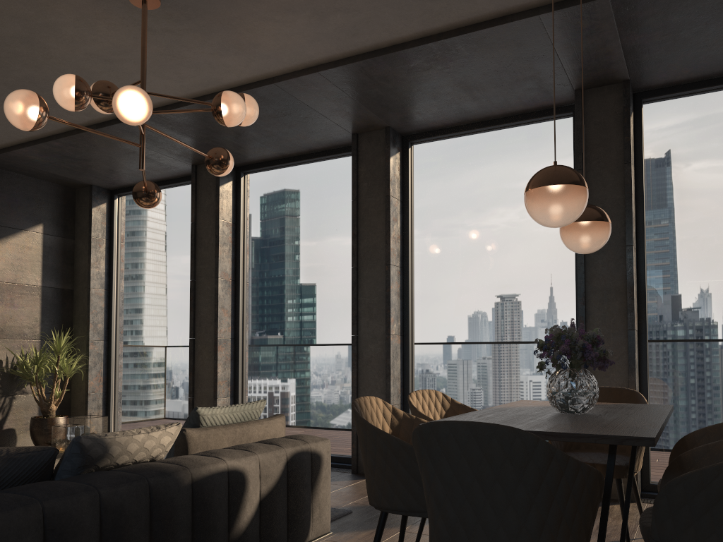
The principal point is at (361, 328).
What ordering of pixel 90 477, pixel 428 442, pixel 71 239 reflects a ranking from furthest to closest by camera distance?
1. pixel 71 239
2. pixel 90 477
3. pixel 428 442

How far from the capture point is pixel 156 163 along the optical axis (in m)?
6.42

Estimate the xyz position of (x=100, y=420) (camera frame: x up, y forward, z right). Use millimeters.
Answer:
(-667, 4514, -1889)

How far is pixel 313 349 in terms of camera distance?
6022 mm

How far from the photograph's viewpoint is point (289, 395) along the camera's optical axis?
6138mm

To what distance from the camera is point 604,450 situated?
358cm

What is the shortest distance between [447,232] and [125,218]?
406 centimetres

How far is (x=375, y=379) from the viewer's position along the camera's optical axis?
17.7ft

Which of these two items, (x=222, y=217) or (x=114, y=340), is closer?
(x=222, y=217)

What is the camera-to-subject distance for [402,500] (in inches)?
96.5

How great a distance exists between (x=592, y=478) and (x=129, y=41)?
12.7 feet

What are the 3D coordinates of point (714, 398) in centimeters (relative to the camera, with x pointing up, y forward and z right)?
(-50, 441, 249)

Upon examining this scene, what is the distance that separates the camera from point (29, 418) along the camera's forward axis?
269 inches

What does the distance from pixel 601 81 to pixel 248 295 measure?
3.77 meters

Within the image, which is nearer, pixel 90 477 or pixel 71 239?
pixel 90 477

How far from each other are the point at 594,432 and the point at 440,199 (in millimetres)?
3765

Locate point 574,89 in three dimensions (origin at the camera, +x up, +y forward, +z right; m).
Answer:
(1.78, 4.66, 1.59)

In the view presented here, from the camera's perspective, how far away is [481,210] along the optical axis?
5276 millimetres

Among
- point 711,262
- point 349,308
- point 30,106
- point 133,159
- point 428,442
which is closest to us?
point 428,442

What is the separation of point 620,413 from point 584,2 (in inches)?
92.9

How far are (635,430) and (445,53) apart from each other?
299 cm

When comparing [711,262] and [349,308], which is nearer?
[711,262]

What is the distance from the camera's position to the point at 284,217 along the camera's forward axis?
6.25m
